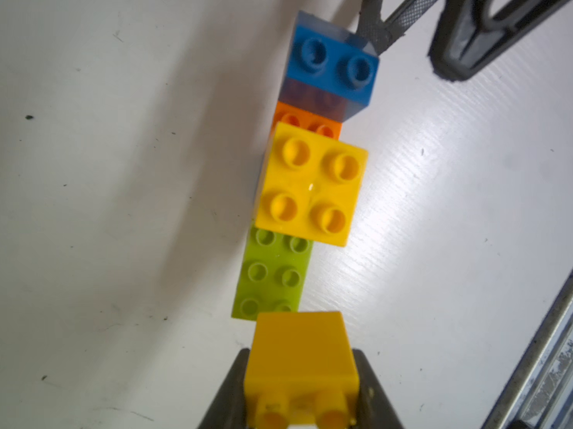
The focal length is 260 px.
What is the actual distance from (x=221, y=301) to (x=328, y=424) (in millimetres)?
124

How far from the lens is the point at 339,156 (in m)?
0.088

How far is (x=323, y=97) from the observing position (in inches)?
3.78

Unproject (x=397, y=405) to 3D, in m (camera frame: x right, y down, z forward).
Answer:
(0.094, 0.151, 0.210)

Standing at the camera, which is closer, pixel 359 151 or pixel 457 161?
pixel 359 151

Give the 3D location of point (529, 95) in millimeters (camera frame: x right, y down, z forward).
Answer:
(195, -89, 194)

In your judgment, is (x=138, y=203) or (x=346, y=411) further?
(x=138, y=203)

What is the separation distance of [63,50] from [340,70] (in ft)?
0.525

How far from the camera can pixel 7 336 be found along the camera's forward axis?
0.164m

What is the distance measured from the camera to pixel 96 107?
0.157 meters

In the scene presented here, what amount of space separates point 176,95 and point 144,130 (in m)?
0.028

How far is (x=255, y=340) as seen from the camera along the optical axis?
82 mm

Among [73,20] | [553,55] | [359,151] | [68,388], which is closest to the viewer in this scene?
[359,151]

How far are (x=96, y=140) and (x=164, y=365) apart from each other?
0.141 meters

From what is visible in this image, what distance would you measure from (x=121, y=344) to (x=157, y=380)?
3.3 centimetres

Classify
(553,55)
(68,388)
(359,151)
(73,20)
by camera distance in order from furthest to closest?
(553,55) → (68,388) → (73,20) → (359,151)

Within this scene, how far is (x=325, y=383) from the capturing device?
69 mm

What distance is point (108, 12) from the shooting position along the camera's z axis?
15.3cm

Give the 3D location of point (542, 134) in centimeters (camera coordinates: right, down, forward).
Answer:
(21.3, -6.2, 20.0)

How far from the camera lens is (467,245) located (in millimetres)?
202

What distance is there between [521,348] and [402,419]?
129mm

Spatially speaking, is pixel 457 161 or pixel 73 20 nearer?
pixel 73 20

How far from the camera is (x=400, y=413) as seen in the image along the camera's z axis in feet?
0.693
